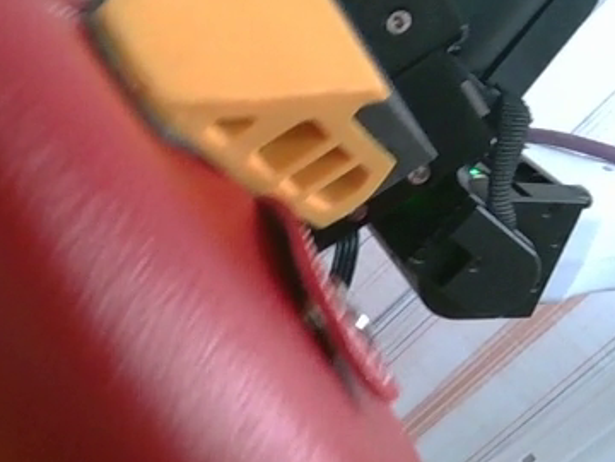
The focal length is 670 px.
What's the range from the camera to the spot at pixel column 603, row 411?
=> It's 42.5 centimetres away.
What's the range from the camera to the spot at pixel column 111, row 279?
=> It's 5.2 centimetres away.
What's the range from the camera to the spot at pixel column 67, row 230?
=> It's 5.0 centimetres away.
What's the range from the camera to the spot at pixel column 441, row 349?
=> It's 76.6 centimetres away.
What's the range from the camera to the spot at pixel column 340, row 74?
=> It's 9.1 centimetres away.
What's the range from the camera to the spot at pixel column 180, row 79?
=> It's 7.9 centimetres away.
